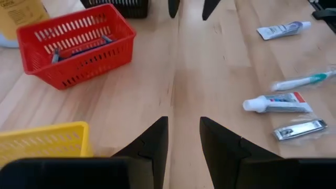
Operator: Please say if the toothbrush at pixel 305,80 is on the left or right of the tool. Answer in a sentence.
Robot: In this image, the toothbrush at pixel 305,80 sits on the gripper's right.
Operator: How would you describe where the packet at pixel 301,129 is, relative to the fingers, on all three gripper axes? Answer in a sentence.
Robot: The end effector reaches the packet at pixel 301,129 with its fingertips after moving 16.2 centimeters to the right, 6.1 centimeters down and 9.6 centimeters forward.
Operator: What is the Euclidean distance from the gripper fingertips to the small tube at pixel 283,29? Answer in a sentence.
Robot: The small tube at pixel 283,29 is located 35.4 centimeters from the end effector's fingertips.
Operator: Does the TCP fall short of the toothbrush at pixel 305,80 after 8 centimeters along its heading?
Robot: Yes.
